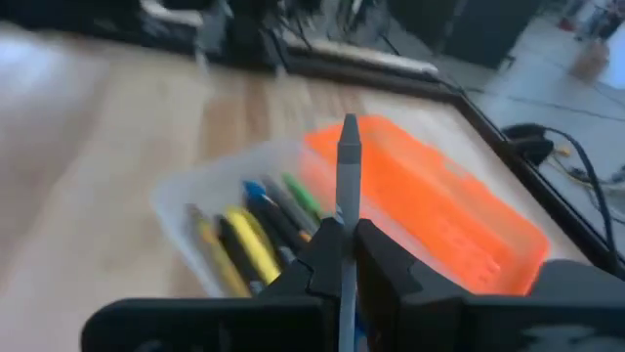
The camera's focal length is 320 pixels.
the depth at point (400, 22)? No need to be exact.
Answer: It's 136 inches away.
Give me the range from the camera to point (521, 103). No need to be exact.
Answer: It's 131 inches away.
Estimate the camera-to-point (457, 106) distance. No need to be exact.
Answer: Approximately 21 inches.
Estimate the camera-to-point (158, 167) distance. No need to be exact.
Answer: That's 11 inches.
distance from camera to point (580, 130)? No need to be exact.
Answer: Roughly 126 inches from the viewpoint.
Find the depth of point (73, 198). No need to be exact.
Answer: The camera is 9 inches from point (73, 198).
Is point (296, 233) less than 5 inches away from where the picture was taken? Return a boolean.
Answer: false
